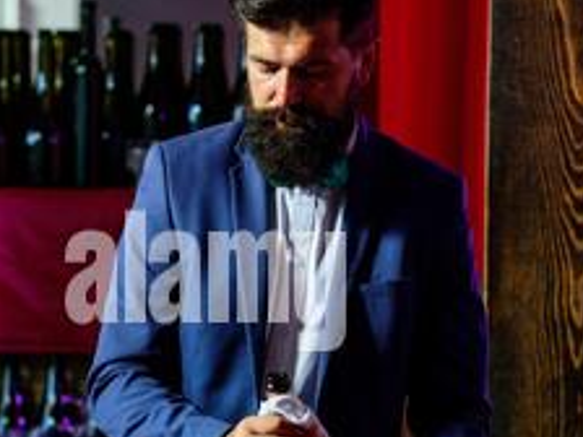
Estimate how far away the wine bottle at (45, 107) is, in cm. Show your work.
Edges: (49, 30), (43, 185)
Real span ≈ 33.2 cm
Span in the image = √((49 − 43)² + (185 − 30)²) = 155 px
Focal length ≈ 2020 px
Depth = focal length × real span / span in the image = 2020 × 33.2 / 155 = 432.7 cm
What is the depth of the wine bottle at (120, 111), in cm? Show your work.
Edges: (118, 18), (118, 185)
Real span ≈ 36.3 cm
Span in the image = 185 − 18 = 167 px
Depth = focal length × real span / span in the image = 2020 × 36.3 / 167 = 439.1 cm
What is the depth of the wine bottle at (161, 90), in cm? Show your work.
Edges: (159, 22), (164, 139)
Real span ≈ 25.7 cm
Span in the image = √((164 − 159)² + (139 − 22)²) = 117 px
Depth = focal length × real span / span in the image = 2020 × 25.7 / 117 = 443.7 cm
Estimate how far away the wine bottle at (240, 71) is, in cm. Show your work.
Edges: (239, 32), (239, 118)
Real span ≈ 18.7 cm
Span in the image = 118 − 32 = 86 px
Depth = focal length × real span / span in the image = 2020 × 18.7 / 86 = 439.2 cm
